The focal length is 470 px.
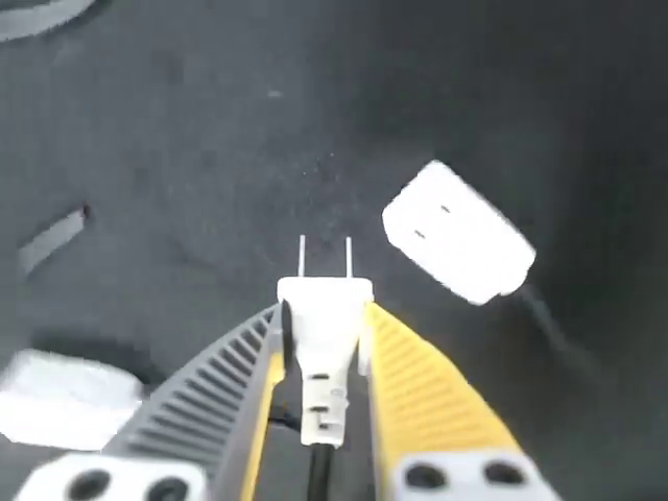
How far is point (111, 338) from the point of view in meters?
0.206

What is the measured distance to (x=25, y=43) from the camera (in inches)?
5.75

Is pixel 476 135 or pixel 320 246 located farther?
pixel 320 246

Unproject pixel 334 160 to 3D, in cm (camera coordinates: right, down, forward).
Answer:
(0.3, -3.0, 16.5)

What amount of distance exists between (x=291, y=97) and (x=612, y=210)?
0.404 ft

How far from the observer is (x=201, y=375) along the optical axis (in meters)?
0.100

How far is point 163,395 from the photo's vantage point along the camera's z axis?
0.092 meters

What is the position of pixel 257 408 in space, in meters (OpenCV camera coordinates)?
(-0.014, 0.033, 0.098)

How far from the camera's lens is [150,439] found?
0.264ft

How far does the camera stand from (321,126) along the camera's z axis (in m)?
0.159

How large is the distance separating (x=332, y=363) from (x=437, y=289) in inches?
3.24

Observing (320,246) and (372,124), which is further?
(320,246)

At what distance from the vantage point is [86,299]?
195mm

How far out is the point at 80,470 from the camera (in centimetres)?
7.0

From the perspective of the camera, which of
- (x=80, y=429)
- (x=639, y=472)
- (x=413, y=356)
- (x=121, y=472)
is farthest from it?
(x=639, y=472)

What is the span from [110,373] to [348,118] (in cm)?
15.1
